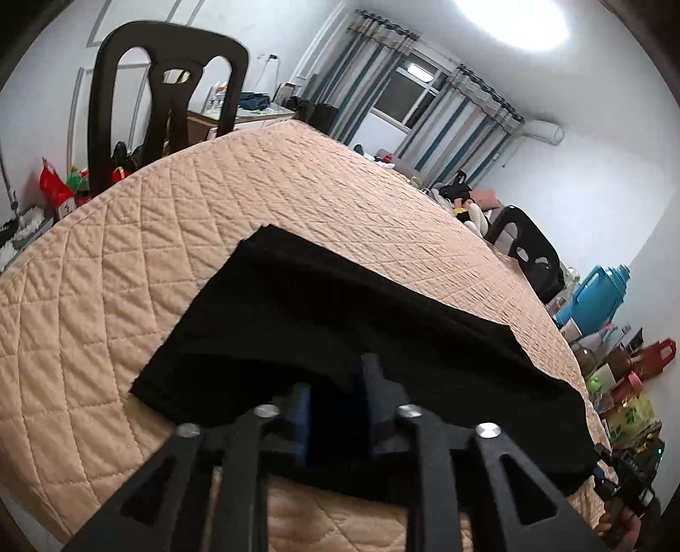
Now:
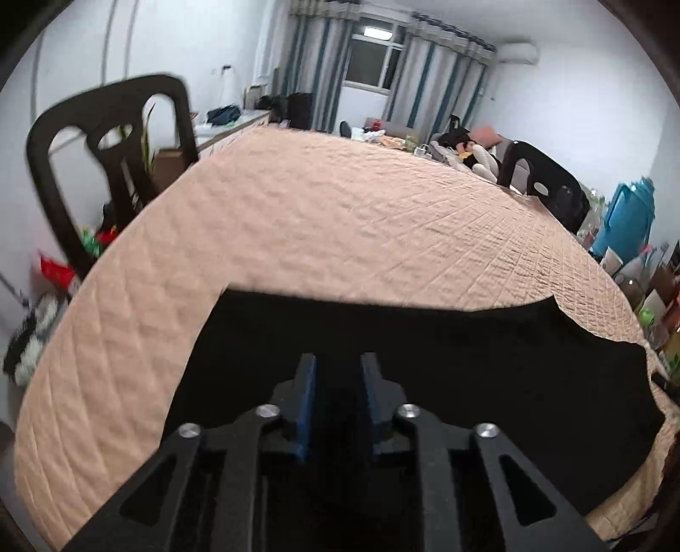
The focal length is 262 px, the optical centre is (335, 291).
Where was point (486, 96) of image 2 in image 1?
[498, 162]
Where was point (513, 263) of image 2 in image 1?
[482, 297]
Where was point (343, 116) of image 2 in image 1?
[359, 140]
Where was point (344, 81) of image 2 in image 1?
[372, 107]
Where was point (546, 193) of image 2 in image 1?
[526, 259]
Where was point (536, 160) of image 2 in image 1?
[526, 227]
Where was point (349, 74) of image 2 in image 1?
[379, 103]
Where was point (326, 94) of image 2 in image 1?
[351, 114]
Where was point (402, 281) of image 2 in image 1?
[395, 272]
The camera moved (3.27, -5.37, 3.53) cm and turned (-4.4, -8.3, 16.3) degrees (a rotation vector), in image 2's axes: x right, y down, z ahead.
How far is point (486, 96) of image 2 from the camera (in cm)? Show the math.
Match in image 1: (498, 162)
Lens distortion: too large to triangulate
Depth by eye ~ 278.3 cm
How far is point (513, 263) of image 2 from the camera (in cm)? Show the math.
Match in image 1: (482, 297)
Lens distortion: too large to triangulate
Depth by eye ~ 29.5 cm
